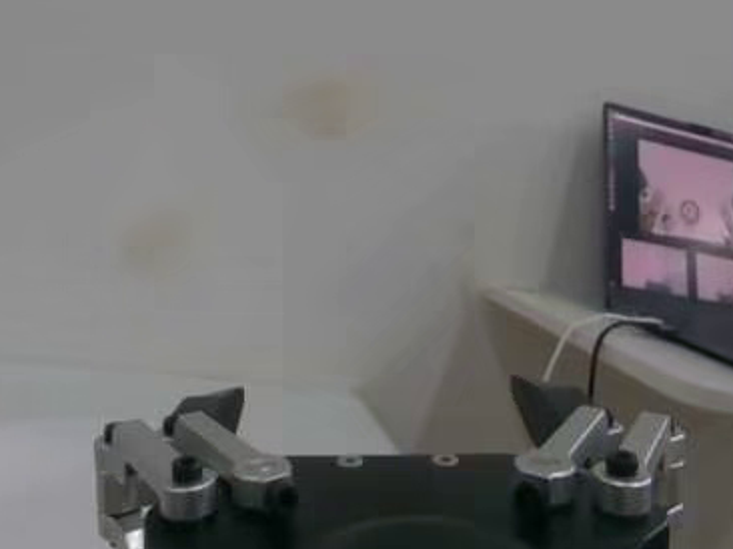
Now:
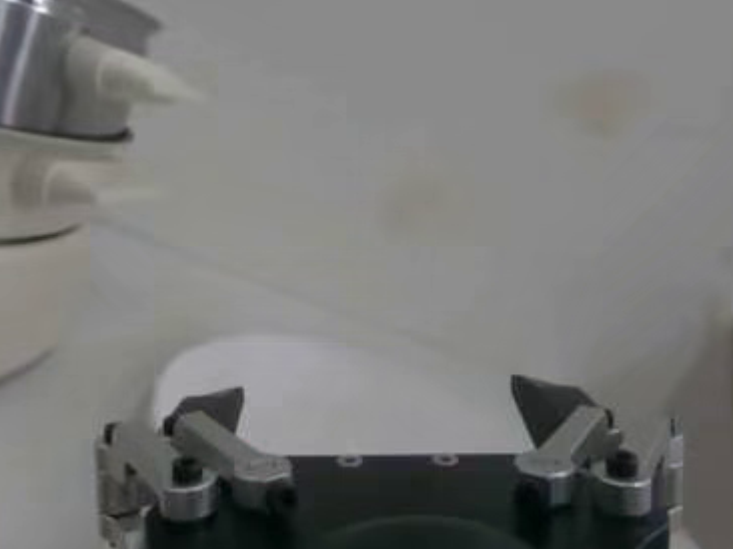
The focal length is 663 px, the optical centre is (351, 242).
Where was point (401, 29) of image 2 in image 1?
[99, 66]
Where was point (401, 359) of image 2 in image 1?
[161, 407]
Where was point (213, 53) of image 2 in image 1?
out of view
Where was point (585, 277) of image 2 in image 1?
[341, 279]
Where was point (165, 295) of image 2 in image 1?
out of view
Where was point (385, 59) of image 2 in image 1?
[88, 100]
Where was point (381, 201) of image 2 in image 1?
[117, 247]
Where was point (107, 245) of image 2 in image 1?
out of view
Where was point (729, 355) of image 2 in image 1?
[484, 325]
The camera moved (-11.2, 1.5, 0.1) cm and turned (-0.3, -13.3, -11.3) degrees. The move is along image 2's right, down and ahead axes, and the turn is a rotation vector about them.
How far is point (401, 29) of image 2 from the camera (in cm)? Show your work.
Same point in image 1: (99, 66)
Lens distortion: small
With the camera's turn undone = (99, 66) rotated by (0.3, 13.3, 11.3) degrees = (299, 42)
Disparity in x = 299 - 401 = -102 px
Pixels from centre = 299 - 351 = -52 px
Depth = (focal length * move right - pixels from centre * move ahead) / disparity = (663 * (-11.2) - (-52) * 0.1) / (-102) = (-7425.6 - (-5.2)) / (-102) = -7420.4 / (-102) = 72.7 cm
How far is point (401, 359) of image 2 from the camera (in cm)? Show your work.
Same point in image 1: (161, 407)
Lens distortion: small
With the camera's turn undone = (161, 407) rotated by (0.3, 13.3, 11.3) degrees = (292, 373)
Disparity in x = 292 - 401 = -109 px
Pixels from centre = 292 - 351 = -59 px
Depth = (focal length * move right - pixels from centre * move ahead) / disparity = (663 * (-11.2) - (-59) * 0.1) / (-109) = (-7425.6 - (-5.9)) / (-109) = -7419.7 / (-109) = 68.1 cm
